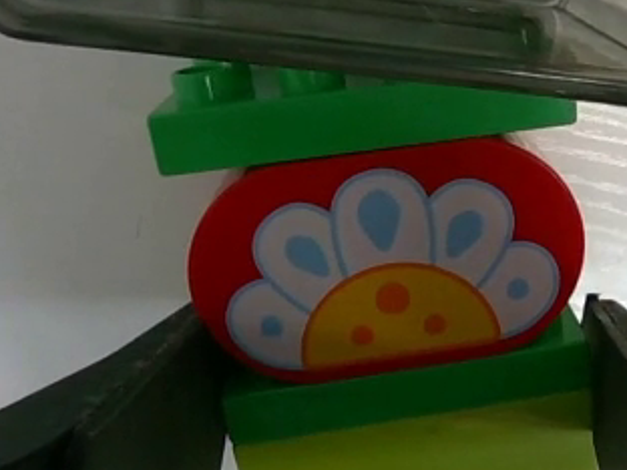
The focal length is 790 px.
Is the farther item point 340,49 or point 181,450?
point 181,450

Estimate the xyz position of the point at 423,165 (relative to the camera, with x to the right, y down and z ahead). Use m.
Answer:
(0.016, -0.010, 0.116)

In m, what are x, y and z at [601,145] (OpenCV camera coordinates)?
(0.057, -0.018, 0.148)

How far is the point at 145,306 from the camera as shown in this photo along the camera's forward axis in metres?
0.166

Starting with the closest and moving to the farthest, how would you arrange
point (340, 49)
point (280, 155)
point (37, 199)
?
point (340, 49), point (280, 155), point (37, 199)

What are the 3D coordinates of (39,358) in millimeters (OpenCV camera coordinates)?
(-55, 25, 172)

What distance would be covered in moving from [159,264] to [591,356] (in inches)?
3.35

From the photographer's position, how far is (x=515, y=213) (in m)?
0.119

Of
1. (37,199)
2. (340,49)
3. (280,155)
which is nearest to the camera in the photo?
(340,49)

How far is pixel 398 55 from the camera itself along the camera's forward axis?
8.2 centimetres

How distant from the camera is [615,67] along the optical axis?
84 millimetres

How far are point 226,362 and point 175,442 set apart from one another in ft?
0.084

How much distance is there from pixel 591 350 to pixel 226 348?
6.1 cm

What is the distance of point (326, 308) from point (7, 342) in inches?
3.07

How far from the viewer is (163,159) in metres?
0.120

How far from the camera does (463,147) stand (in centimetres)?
11.5

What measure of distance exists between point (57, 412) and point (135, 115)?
69 mm

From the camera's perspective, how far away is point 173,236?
0.525ft

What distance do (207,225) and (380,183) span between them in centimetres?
2.7

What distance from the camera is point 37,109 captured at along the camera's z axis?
15.2 centimetres

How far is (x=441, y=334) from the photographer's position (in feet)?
0.416

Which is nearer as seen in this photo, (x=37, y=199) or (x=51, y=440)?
(x=51, y=440)
